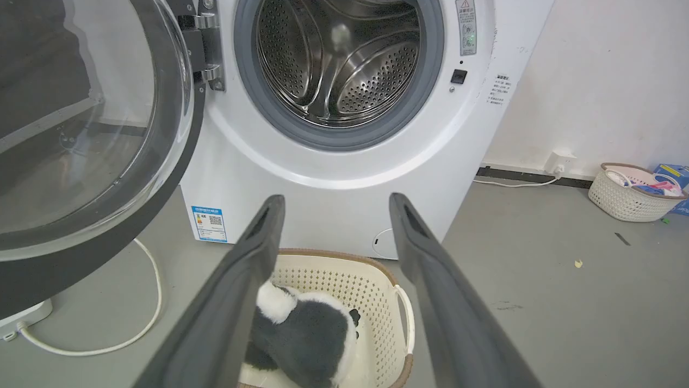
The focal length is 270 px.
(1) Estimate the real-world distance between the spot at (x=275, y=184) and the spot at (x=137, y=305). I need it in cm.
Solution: Around 37.7 centimeters, point to point.
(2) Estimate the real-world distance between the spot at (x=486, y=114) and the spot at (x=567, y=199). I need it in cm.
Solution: Around 95.6 centimeters, point to point.
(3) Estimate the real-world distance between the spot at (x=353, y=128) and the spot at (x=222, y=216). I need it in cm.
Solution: Around 35.7 centimeters, point to point.
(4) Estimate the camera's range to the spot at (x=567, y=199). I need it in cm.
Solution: I'd estimate 109.4 centimeters.
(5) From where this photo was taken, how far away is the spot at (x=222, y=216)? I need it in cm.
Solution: Close to 60.5 centimeters.
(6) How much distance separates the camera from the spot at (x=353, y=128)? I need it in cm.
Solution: 51.7 centimeters or so.
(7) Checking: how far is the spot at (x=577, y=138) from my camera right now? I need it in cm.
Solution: It's 104.7 centimeters away.
